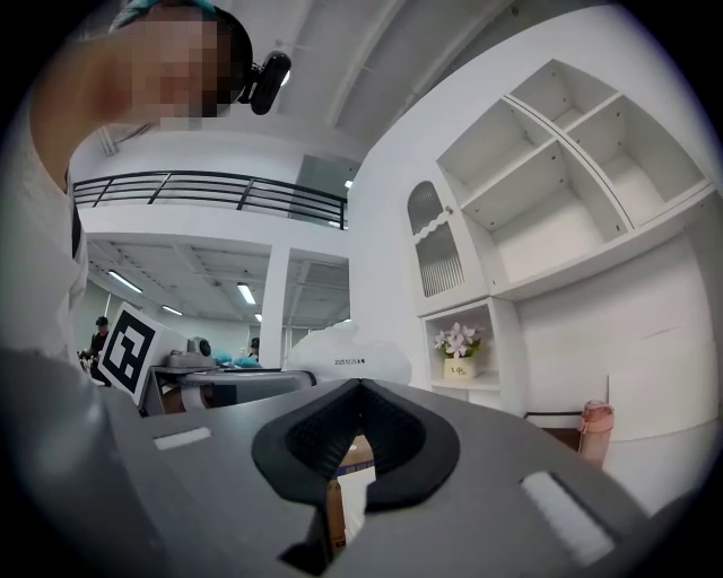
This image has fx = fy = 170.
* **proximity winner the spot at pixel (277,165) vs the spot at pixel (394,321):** spot at pixel (394,321)
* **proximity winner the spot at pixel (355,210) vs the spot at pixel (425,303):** spot at pixel (425,303)
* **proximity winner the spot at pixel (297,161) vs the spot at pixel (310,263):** spot at pixel (310,263)
